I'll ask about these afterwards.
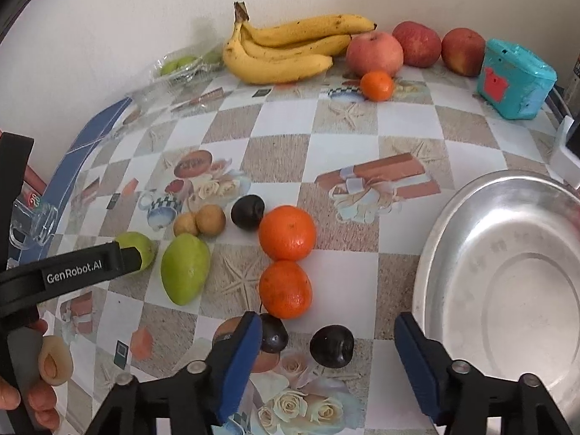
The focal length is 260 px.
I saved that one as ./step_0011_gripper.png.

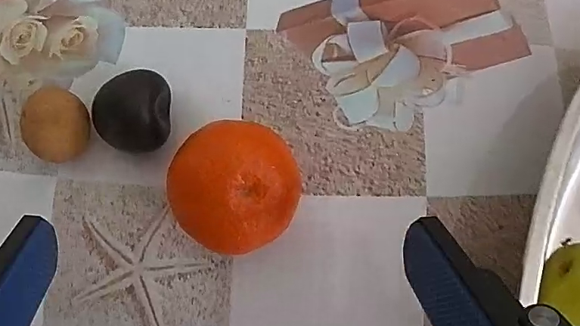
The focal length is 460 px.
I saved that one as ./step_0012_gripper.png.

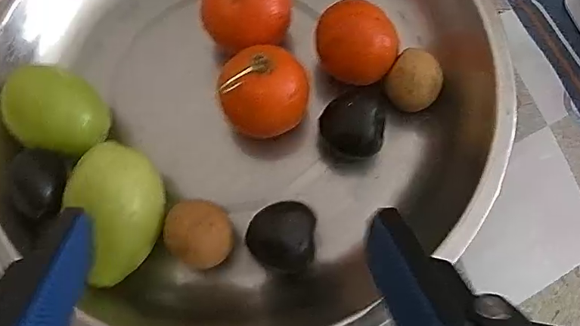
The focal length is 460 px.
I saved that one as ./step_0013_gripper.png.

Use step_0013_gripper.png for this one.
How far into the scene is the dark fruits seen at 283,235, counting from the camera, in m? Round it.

~0.16 m

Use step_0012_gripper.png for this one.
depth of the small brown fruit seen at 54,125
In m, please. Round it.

~0.15 m

